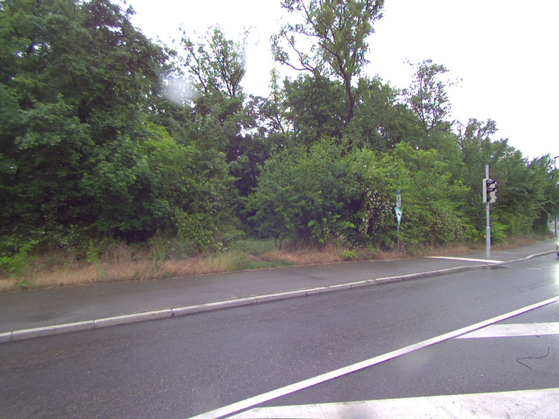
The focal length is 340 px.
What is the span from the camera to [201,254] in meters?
11.7

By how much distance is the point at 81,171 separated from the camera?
9.63 metres

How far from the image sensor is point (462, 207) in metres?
21.1

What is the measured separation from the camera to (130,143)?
441 inches

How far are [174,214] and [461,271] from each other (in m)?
9.13

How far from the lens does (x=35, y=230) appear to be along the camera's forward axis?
33.1 ft

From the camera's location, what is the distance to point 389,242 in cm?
1476

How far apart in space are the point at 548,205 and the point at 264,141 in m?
28.8

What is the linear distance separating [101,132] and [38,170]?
127 inches

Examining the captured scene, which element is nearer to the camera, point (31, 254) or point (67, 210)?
point (31, 254)

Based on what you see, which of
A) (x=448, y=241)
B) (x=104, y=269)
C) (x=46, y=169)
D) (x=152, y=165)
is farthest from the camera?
(x=448, y=241)

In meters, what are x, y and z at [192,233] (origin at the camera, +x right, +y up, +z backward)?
(-3.02, -0.79, -11.95)

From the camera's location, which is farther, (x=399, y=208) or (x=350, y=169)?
(x=399, y=208)

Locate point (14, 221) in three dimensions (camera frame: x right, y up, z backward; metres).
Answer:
(-7.65, -0.35, -10.03)

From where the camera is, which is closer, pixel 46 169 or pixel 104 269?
pixel 104 269

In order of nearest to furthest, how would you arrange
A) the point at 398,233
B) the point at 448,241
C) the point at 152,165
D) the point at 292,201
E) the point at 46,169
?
the point at 46,169 < the point at 152,165 < the point at 292,201 < the point at 398,233 < the point at 448,241

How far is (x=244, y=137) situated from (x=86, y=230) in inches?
685

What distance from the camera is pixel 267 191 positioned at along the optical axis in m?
13.2

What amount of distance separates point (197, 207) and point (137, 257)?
264cm

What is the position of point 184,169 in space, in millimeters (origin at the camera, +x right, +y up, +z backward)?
(-3515, 1412, -12751)

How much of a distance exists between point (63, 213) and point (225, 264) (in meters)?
5.18

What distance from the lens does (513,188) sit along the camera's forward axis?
2240cm

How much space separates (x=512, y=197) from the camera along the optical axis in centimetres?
2220
